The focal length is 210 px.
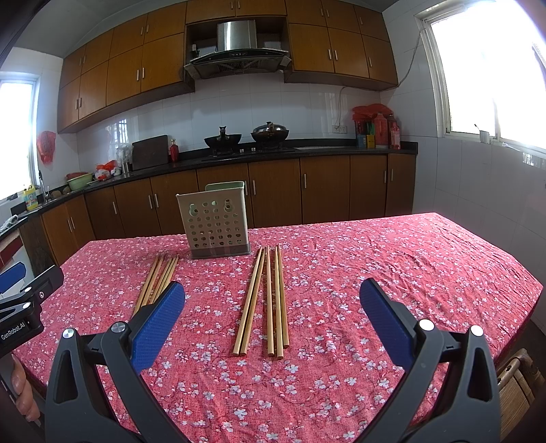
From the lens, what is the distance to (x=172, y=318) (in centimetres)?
9.6

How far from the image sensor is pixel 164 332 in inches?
3.32

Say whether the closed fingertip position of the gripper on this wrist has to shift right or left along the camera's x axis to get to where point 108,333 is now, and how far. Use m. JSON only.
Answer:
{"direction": "left", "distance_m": 0.068}

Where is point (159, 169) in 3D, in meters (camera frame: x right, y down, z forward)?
(-0.896, -0.414, 1.464)

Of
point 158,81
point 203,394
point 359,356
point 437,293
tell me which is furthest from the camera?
point 158,81

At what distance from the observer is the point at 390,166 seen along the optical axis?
1.595 metres

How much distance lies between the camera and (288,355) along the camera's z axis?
0.680 feet

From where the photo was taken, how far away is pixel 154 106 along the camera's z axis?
1676 mm

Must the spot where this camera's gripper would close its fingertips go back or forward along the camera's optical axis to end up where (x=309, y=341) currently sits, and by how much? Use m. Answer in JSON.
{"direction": "forward", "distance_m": 0.095}

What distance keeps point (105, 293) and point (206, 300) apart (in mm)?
226

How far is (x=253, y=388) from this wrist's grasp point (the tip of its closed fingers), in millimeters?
144

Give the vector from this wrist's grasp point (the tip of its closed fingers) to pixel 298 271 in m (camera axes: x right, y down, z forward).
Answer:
(0.045, 0.054, 0.241)

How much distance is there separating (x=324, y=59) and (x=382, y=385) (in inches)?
81.24

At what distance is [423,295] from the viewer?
0.842 ft

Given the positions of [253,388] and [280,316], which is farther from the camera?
[280,316]

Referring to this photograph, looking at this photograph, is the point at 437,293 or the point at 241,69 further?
the point at 241,69

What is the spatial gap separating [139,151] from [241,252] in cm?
198.6

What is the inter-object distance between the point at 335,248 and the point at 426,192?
67.77 inches

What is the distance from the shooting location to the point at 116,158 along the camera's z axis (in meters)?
1.781

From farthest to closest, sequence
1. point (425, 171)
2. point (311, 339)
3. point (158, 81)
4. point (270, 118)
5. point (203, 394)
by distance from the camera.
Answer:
point (270, 118)
point (425, 171)
point (158, 81)
point (311, 339)
point (203, 394)

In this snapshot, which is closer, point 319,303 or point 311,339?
point 311,339

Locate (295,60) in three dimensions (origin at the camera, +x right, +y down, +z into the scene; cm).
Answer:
(19.3, -136.7, 139.4)

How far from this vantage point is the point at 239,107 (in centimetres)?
181.3

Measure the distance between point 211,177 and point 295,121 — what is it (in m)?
1.062

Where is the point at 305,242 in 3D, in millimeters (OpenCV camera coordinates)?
(75, 48, 476)

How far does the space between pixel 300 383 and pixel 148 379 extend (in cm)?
17.4

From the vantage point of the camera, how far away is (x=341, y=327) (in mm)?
237
